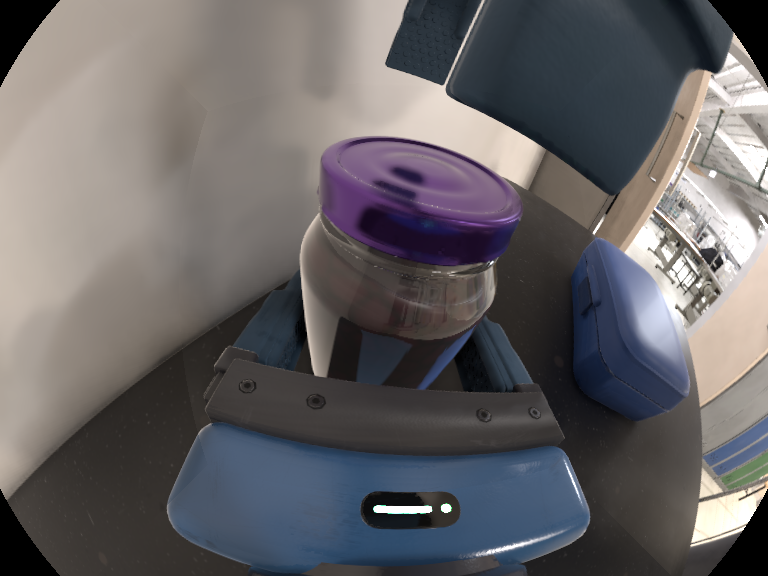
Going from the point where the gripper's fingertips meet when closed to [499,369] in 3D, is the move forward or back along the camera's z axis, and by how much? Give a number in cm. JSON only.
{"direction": "back", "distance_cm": 6.0}

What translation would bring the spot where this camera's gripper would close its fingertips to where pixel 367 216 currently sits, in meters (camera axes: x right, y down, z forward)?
(-0.005, -0.026, -0.093)

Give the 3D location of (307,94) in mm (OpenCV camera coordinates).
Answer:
(-47, -118, 124)

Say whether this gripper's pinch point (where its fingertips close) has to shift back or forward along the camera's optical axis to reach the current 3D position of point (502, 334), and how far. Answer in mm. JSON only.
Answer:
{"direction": "back", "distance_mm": 38}

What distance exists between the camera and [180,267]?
0.412 feet

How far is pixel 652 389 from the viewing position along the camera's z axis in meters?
0.124

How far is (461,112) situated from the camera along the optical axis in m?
0.269

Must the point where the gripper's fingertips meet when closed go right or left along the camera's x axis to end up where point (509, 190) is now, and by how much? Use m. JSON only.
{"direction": "right", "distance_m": 0.043}

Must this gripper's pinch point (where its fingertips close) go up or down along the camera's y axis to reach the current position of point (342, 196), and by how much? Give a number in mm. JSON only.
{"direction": "up", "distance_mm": 31}

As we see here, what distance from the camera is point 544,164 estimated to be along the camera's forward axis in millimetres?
1200

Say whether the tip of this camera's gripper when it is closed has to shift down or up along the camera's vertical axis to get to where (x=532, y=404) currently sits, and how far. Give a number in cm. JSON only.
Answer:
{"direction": "down", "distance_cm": 2.7}

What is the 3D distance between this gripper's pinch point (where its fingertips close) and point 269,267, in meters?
0.103

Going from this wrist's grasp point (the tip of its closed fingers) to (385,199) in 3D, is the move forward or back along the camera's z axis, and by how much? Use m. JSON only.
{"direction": "back", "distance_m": 0.096}

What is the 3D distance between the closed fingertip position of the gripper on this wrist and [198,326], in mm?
142

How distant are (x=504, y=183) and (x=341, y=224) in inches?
2.43

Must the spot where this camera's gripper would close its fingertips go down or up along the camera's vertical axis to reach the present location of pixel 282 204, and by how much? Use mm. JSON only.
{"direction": "up", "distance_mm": 67}

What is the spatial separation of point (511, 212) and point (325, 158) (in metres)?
0.057

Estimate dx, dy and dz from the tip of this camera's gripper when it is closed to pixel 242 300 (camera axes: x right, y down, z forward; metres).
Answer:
(-0.114, 0.001, 0.034)

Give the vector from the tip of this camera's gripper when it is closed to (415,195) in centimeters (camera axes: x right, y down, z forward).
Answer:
(0.7, -3.2, -9.0)

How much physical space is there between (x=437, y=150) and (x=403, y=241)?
63 mm
